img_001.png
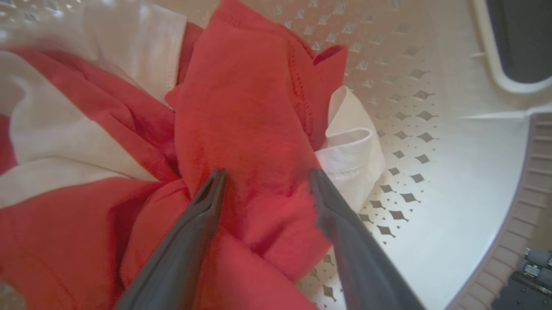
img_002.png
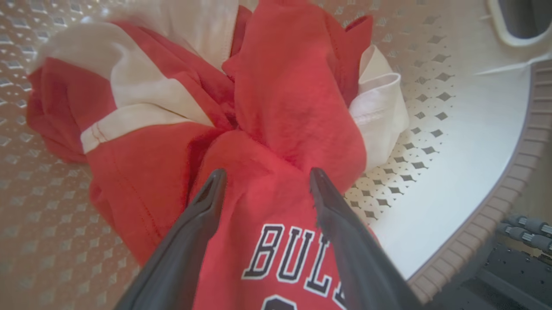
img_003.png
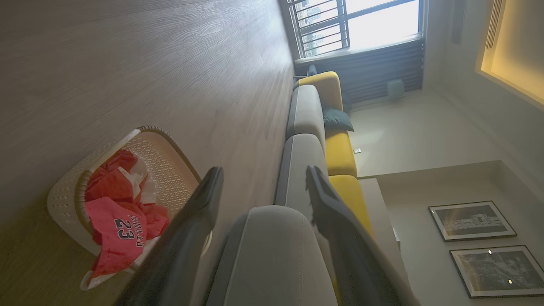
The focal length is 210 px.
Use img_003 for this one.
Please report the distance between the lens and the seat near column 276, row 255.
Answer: About 26.0 inches.
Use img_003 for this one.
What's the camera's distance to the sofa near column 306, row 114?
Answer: About 87.1 inches.
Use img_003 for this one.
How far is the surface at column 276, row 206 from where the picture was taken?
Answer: About 32.8 inches.
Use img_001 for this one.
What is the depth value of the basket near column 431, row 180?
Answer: About 4.5 inches.
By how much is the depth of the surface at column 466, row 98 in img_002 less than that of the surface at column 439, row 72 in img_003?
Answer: 118.1 inches.
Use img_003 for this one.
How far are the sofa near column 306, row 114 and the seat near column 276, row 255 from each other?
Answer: About 68.5 inches.
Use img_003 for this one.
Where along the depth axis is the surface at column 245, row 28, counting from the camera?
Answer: About 59.7 inches.
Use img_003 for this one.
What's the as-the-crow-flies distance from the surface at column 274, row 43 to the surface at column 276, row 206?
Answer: About 81.8 inches.
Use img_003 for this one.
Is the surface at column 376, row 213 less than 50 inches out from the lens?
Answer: No.
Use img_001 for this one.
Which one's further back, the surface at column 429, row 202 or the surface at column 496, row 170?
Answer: The surface at column 429, row 202.
